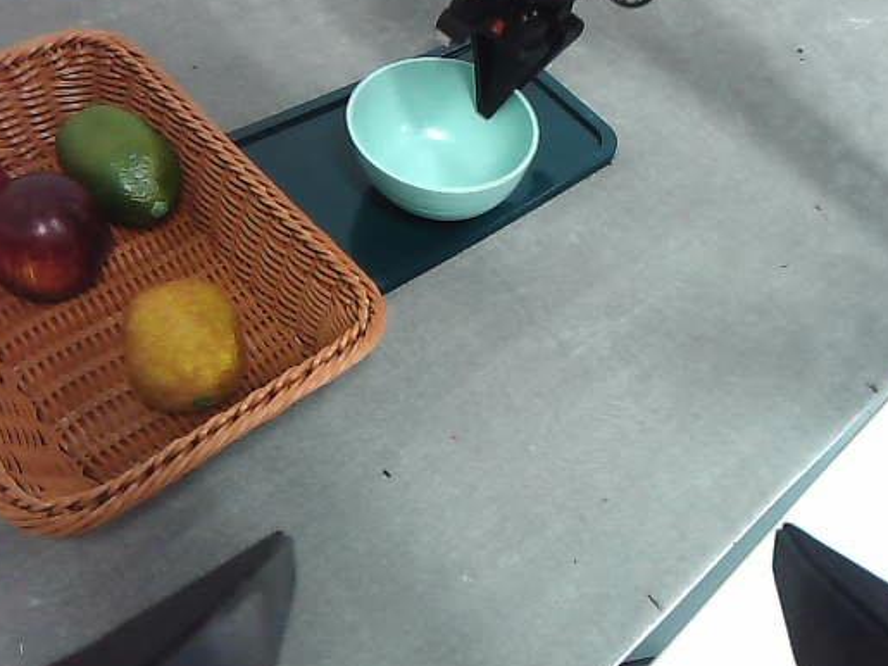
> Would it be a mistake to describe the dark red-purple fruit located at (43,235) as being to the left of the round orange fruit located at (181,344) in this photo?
no
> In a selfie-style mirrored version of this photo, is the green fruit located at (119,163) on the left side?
no
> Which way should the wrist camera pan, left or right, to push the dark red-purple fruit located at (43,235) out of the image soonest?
right
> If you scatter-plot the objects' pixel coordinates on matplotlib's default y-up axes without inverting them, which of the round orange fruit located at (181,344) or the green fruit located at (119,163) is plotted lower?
the green fruit
